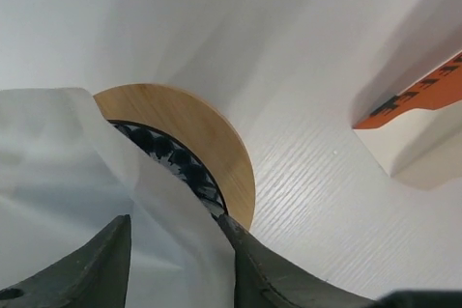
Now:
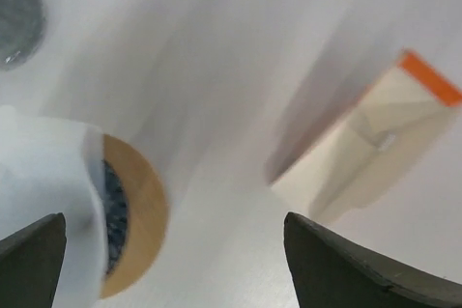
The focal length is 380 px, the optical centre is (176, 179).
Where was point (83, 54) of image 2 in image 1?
out of view
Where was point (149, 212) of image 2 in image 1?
[228, 186]
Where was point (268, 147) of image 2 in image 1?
[362, 75]
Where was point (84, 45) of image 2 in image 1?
out of view
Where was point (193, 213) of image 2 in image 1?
[254, 149]
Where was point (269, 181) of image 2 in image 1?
[355, 120]
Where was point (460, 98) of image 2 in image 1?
out of view
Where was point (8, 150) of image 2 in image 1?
moved
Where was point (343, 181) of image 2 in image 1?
[449, 129]
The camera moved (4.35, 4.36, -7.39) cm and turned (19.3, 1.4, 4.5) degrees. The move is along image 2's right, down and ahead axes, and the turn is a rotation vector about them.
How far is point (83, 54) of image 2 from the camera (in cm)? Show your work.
Same point in image 1: out of view, so can't triangulate
Depth by eye: about 41.6 cm
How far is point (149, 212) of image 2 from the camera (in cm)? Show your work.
Same point in image 1: (228, 186)
Lens distortion: small
Without the rotation = (228, 186) rotated by (-19.3, -1.4, -4.5) degrees = (227, 315)
Disparity in y = 315 - 212 = 103 px
Pixels from centre = 315 - 179 = 136 px
Depth = (focal length * move down - pixels from centre * move ahead) / disparity = (380 * 4.36 - 136 * (-7.39)) / 103 = (1656.8 - (-1005.04)) / 103 = 2661.84 / 103 = 25.8 cm
